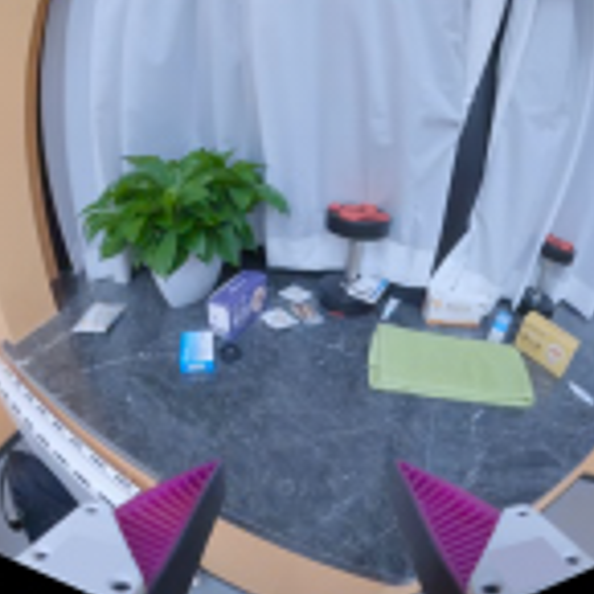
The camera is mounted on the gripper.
> Please tell me the depth of pixel column 374, row 370 as seen from the camera. Measure in meters. No need to be exact. Digits only.
0.73
> Of pixel column 235, row 456 and pixel column 591, row 280, which is a longer way from the camera?
pixel column 591, row 280
> Locate the potted green plant with one point.
column 186, row 219
> Find a light green towel. Give the pixel, then the depth in meters.
column 452, row 366, 0.74 m
> Where in the image do you see a white curtain, and how far from the camera (in meters)?
column 325, row 59, 0.66 m
